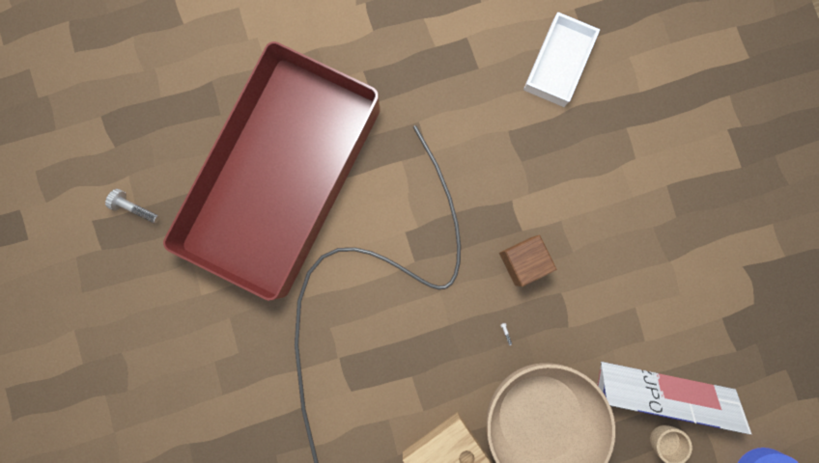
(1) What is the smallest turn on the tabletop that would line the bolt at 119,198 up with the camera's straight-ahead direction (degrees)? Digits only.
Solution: 63
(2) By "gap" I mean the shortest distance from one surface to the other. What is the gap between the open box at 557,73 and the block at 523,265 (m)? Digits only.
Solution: 0.155
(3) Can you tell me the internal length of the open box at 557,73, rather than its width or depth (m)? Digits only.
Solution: 0.085
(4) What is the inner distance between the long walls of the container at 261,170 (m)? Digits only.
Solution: 0.128
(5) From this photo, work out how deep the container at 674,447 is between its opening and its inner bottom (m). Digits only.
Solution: 0.017
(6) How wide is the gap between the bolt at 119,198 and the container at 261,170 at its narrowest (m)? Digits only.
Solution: 0.033
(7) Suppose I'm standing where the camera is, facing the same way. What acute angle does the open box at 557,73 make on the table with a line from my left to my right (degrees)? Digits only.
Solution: 66
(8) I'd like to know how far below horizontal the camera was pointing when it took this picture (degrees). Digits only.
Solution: 86
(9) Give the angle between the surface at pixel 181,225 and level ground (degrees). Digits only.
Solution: 90
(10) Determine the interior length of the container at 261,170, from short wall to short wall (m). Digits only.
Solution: 0.244
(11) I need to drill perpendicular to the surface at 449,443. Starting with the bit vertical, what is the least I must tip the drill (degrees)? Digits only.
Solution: 0
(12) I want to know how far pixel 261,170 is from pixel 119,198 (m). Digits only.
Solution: 0.156
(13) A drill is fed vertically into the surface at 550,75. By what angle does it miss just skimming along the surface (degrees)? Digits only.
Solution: 90
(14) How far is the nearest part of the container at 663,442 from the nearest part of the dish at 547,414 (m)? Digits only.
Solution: 0.056
